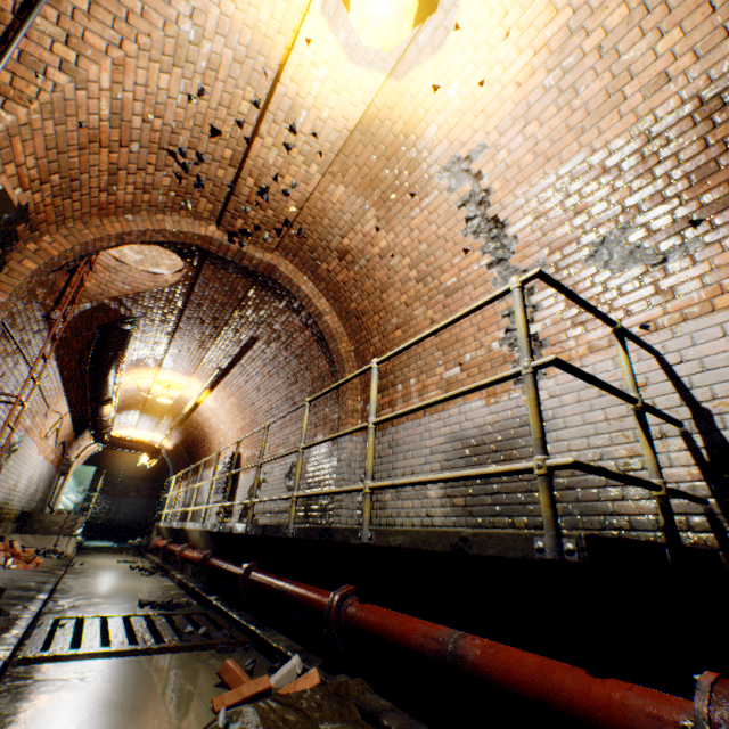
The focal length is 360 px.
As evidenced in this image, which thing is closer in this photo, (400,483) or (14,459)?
(400,483)

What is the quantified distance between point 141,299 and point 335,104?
16.6 ft

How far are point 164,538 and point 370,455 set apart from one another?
10.3 meters

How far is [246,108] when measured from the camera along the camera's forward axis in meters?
3.75

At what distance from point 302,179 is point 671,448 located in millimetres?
4359

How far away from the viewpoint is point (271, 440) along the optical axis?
28.2 ft

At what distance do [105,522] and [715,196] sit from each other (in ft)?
91.8

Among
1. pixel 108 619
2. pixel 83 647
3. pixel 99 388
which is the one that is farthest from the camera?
pixel 99 388

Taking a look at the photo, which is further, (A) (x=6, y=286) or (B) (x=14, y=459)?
(B) (x=14, y=459)

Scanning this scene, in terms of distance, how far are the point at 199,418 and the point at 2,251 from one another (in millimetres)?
10341

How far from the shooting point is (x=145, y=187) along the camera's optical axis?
169 inches

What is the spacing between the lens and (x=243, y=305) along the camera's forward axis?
7.07 metres

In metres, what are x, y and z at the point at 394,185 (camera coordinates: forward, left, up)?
(4.20, -0.35, 2.07)

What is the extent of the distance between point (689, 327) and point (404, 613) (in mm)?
2581

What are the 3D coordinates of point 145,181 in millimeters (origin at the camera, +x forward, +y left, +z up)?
(4227, 2543, 2120)

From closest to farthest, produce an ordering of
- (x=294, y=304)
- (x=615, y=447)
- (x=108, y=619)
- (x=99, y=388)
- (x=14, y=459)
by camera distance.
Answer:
(x=615, y=447) < (x=108, y=619) < (x=294, y=304) < (x=14, y=459) < (x=99, y=388)

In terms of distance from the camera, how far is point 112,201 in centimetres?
425

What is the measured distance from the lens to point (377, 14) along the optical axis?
105 inches

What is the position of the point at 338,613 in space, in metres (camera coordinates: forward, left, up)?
(2.39, 0.17, -1.64)

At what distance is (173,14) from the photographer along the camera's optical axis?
289 cm

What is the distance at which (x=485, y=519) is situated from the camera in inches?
130

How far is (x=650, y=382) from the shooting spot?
253 cm

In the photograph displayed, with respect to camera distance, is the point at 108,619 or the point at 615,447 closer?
the point at 615,447
